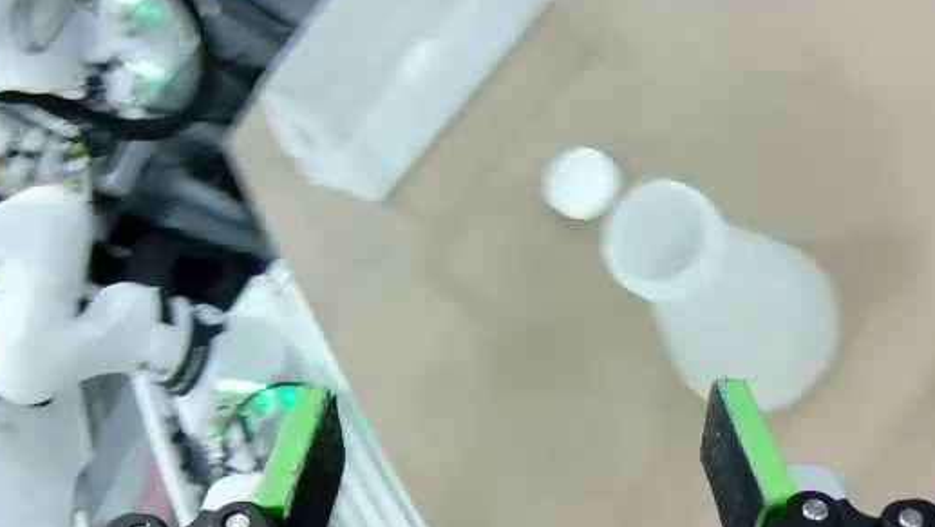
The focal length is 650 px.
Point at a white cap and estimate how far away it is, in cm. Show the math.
Location: (583, 178)
Edge pixels: (565, 216), (597, 151)
Apparent size = sqrt((597 - 565)^2 + (216 - 151)^2) = 72 px
Physical size ≈ 5.5 cm
Distance = focal length * physical size / apparent size = 650 * 5.5 / 72 = 49.7 cm
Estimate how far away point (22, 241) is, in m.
0.56
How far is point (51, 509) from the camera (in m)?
2.20
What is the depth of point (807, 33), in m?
0.42
